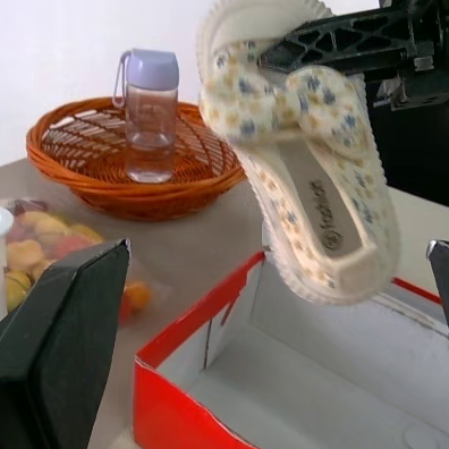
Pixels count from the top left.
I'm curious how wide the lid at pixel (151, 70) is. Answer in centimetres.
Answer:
5.3 cm
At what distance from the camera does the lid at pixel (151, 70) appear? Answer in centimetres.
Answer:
45.1 cm
